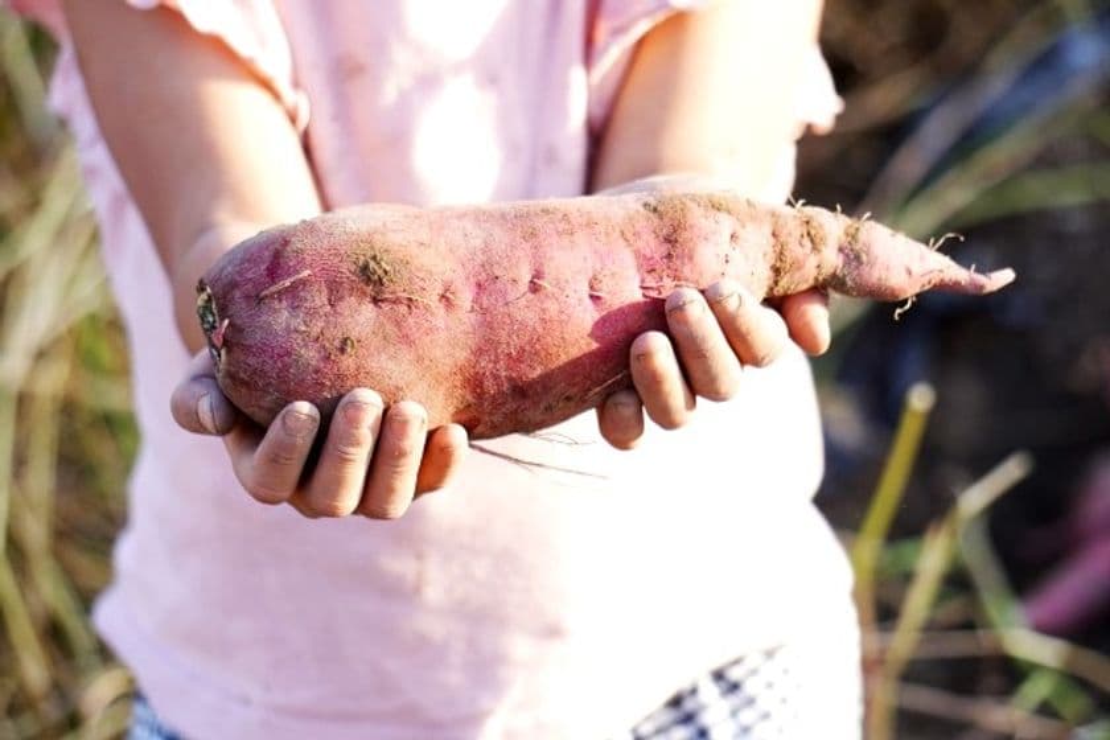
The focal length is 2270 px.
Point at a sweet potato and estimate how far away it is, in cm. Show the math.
Location: (516, 299)
Endpoints: (205, 332), (1011, 272)
Apparent size = sqrt((1011 - 205)**2 + (332 - 272)**2) = 808 px
True size ~ 22.5 cm
Distance from the camera = focal length * true size / apparent size = 2270 * 22.5 / 808 = 63.2 cm
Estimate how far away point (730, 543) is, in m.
0.677
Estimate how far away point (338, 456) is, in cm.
58.0
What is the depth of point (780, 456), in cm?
69.6
